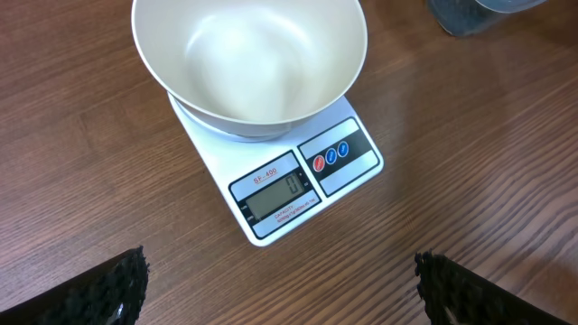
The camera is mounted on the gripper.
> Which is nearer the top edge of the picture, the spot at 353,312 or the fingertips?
the fingertips
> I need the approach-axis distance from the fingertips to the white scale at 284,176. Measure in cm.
16 cm
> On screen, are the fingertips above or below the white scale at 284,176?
below
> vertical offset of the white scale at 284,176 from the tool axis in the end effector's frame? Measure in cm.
6 cm down
